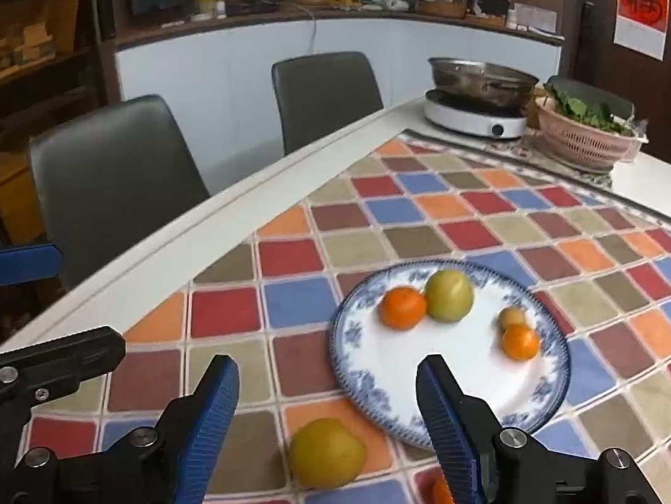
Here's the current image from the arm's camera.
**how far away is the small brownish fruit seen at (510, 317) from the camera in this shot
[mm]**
322 mm

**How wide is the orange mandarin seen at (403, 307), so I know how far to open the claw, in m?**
0.043 m

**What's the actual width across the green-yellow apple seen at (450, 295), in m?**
0.047 m

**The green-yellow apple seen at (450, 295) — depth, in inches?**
12.9 in

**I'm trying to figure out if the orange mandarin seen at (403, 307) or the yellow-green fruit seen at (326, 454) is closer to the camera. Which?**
the yellow-green fruit

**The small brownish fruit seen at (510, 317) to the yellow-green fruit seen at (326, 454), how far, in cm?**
21.3 cm

